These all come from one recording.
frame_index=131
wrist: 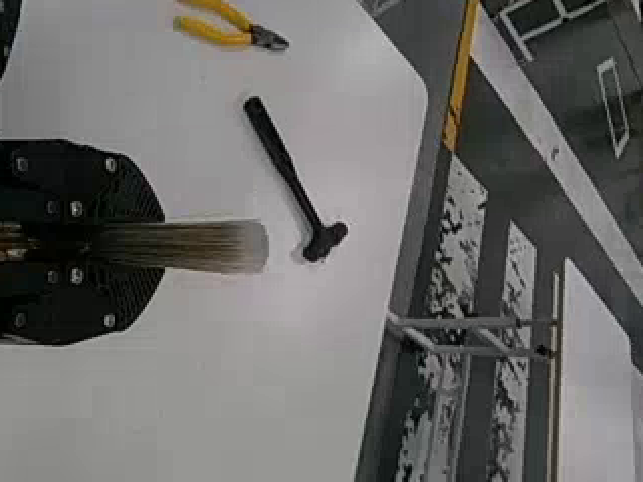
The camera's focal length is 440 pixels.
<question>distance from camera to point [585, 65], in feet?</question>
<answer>It's roughly 16ft from the lens.</answer>
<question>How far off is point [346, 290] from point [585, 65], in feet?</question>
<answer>Somewhere around 18ft.</answer>
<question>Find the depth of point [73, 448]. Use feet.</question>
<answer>The depth is 1ft.</answer>
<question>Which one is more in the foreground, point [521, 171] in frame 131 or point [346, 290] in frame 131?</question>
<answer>Point [346, 290] in frame 131 is closer.</answer>
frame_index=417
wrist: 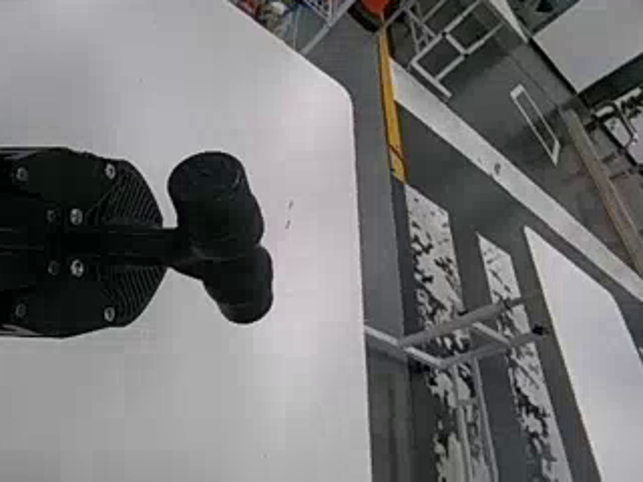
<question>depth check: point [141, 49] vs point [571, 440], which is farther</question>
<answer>The more distant is point [571, 440].</answer>
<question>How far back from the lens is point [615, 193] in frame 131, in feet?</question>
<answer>The depth is 16ft.</answer>
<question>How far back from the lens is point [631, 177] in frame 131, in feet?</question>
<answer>About 18ft from the camera.</answer>
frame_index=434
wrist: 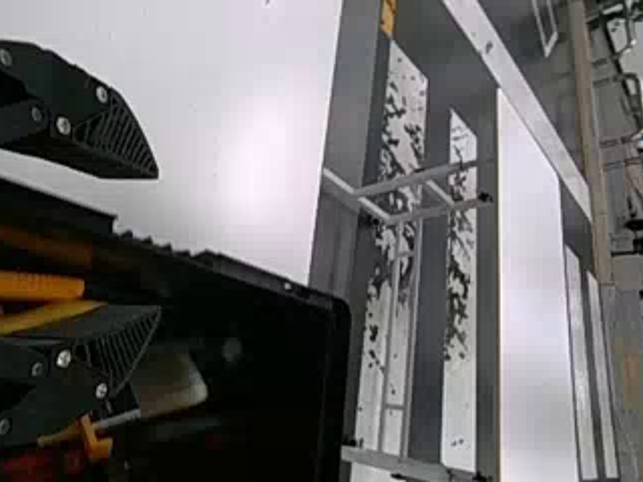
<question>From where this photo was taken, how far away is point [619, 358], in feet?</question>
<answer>Depth: 18ft.</answer>
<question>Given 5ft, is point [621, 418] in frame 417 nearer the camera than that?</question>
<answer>yes</answer>
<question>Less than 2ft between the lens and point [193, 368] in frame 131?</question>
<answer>yes</answer>
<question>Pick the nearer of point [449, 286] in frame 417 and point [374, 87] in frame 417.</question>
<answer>Point [449, 286] in frame 417 is nearer the lens.</answer>
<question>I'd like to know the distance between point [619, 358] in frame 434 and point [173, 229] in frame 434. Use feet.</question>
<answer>21ft or so.</answer>
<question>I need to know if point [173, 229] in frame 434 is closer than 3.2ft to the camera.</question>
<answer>yes</answer>
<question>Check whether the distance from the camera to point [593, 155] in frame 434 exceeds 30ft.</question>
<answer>no</answer>
